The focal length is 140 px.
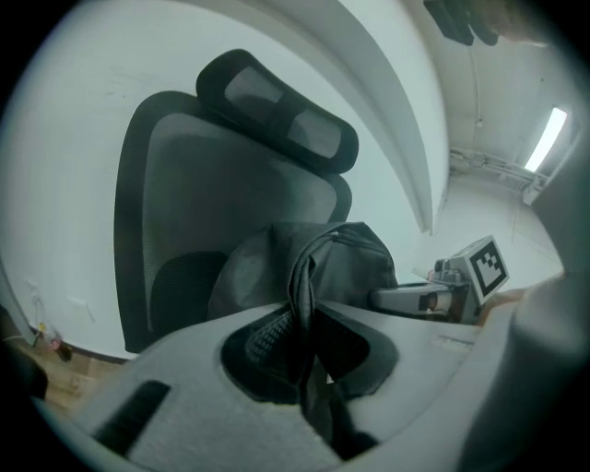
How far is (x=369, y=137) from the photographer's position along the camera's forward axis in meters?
0.512

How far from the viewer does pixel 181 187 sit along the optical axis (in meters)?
0.194

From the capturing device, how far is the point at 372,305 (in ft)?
0.518

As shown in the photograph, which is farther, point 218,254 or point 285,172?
point 285,172

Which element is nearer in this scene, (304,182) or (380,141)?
(304,182)

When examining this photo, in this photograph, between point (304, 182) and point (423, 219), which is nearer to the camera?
point (304, 182)

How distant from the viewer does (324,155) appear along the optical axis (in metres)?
0.313

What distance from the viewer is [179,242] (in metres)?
0.207

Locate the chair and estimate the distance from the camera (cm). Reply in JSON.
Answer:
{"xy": [176, 203], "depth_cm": 19.5}

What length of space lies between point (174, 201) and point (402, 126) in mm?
956

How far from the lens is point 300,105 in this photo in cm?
26.6

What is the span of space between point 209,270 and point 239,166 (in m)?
0.198

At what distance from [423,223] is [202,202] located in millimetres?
2793

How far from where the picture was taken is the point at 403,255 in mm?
1529

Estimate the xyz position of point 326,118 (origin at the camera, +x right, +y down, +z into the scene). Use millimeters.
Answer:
(78, -305, 298)

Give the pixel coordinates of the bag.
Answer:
(276,267)

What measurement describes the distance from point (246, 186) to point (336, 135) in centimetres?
25.0

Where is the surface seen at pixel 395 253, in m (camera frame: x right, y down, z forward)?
(1.006, 0.197, 1.249)

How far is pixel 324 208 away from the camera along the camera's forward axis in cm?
38.6
